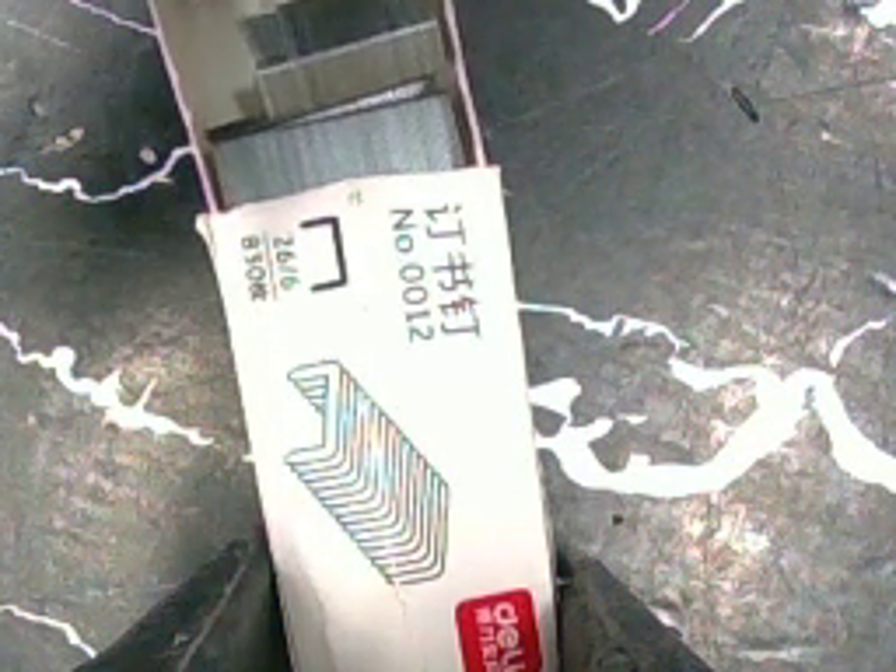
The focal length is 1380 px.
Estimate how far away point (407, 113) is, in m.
0.139
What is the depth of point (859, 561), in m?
0.154
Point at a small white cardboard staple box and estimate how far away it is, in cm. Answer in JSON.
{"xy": [365, 285], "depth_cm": 13.1}
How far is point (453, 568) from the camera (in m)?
0.131
